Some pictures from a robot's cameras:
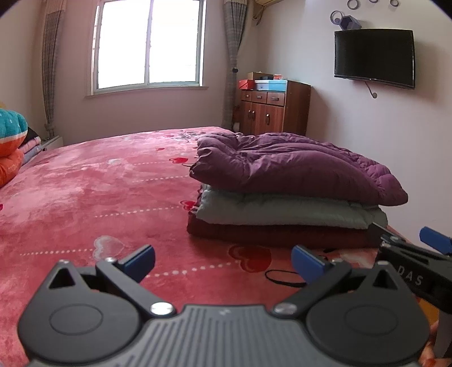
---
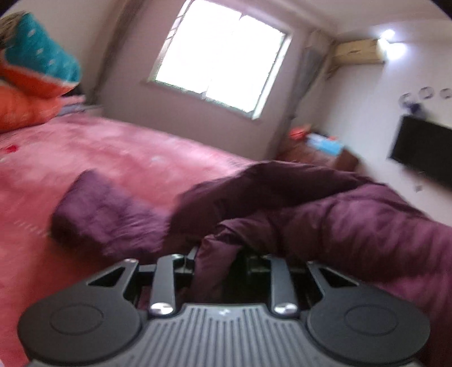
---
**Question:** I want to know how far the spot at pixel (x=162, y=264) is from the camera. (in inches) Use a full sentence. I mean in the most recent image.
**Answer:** Along the camera's viewing axis, the spot at pixel (x=162, y=264) is 3.5 in out.

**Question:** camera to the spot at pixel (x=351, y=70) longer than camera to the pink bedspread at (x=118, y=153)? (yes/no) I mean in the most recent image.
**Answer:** yes

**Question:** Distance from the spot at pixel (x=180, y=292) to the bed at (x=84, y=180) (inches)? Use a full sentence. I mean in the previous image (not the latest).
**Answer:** A straight line from the bed at (x=84, y=180) to the spot at pixel (x=180, y=292) would be 23.5 in long.

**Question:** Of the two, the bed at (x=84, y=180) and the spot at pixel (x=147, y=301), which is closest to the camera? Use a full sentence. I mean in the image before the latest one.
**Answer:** Of the two, the bed at (x=84, y=180) and the spot at pixel (x=147, y=301), the one nearest the camera is the spot at pixel (x=147, y=301).

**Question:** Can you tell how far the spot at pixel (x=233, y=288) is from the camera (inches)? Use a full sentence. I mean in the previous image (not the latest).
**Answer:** The spot at pixel (x=233, y=288) lies at roughly 12.2 in from the camera.

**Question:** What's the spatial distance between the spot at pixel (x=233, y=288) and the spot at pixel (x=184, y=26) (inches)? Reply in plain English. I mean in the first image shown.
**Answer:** Straight-line distance, the spot at pixel (x=233, y=288) to the spot at pixel (x=184, y=26): 107.3 in.

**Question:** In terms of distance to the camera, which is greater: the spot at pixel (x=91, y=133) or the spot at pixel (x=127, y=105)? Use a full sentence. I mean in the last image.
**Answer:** Of the spot at pixel (x=91, y=133) and the spot at pixel (x=127, y=105), the camera is farther from the spot at pixel (x=127, y=105).

